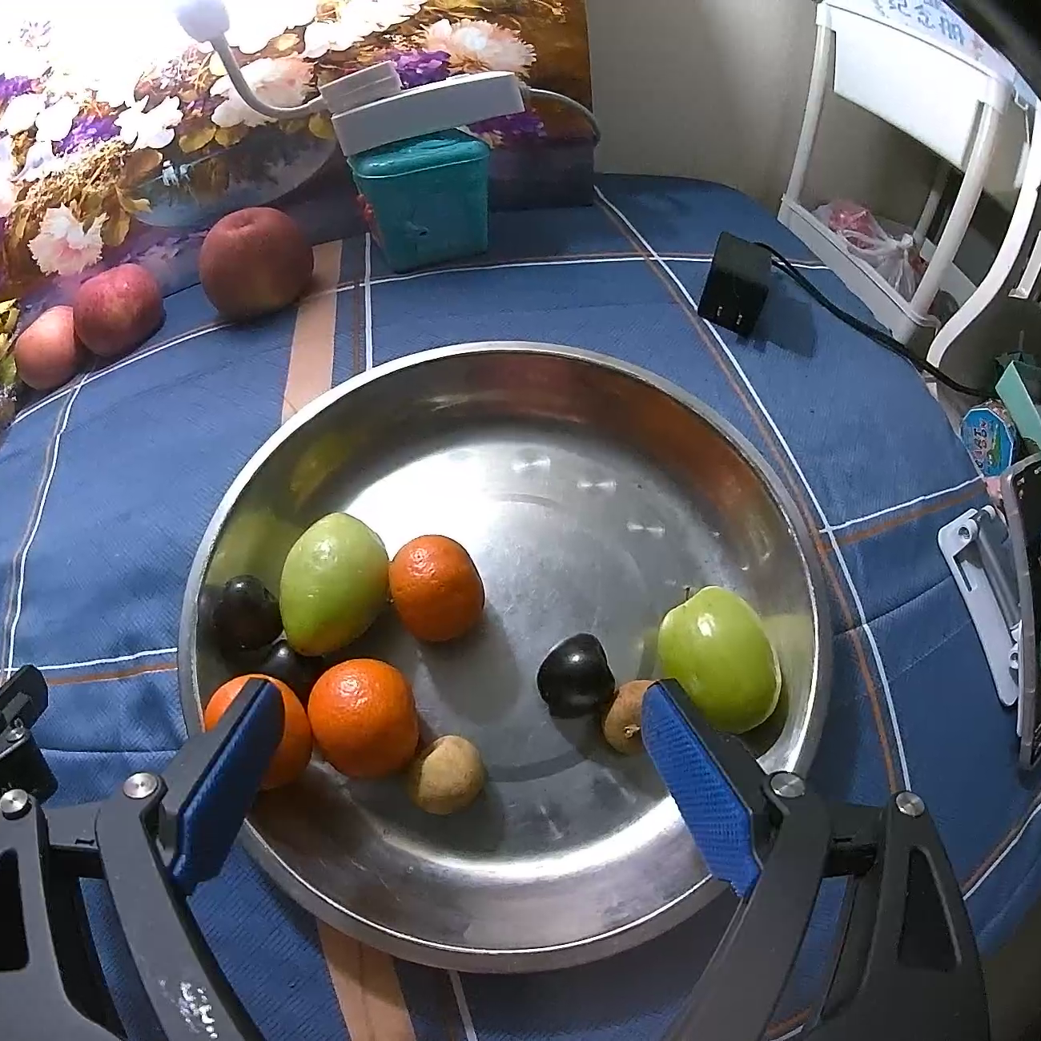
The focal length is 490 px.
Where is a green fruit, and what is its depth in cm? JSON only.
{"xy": [334, 581], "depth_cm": 15.9}
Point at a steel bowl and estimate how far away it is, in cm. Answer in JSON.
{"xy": [622, 377], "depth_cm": 19.0}
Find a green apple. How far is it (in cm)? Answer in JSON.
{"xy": [720, 659], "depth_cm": 13.5}
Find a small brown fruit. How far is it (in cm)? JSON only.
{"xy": [448, 773], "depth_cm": 14.1}
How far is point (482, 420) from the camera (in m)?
0.215
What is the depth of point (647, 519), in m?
0.194
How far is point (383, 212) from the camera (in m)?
0.249
